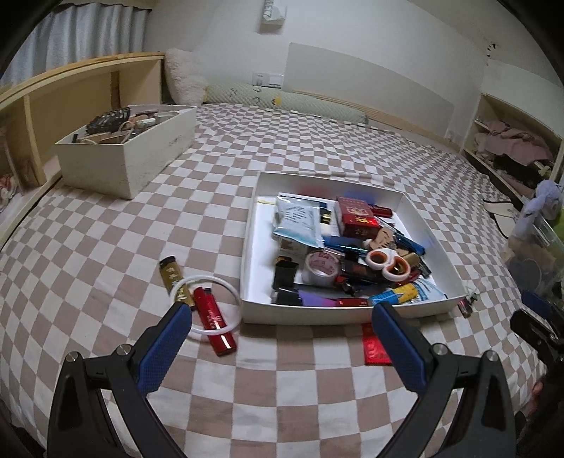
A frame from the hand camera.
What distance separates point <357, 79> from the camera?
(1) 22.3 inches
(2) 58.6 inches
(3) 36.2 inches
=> 3
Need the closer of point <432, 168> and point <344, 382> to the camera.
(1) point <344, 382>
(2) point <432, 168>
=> 1
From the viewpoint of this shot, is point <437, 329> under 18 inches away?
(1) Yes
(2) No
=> 1
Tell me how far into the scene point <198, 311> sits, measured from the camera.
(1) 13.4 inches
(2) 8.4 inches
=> 2
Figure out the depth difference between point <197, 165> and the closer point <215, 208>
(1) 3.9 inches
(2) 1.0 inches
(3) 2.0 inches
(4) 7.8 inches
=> 1
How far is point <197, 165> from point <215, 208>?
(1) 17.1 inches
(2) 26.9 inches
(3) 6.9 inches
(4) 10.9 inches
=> 3
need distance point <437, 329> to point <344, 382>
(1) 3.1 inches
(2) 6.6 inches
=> 2
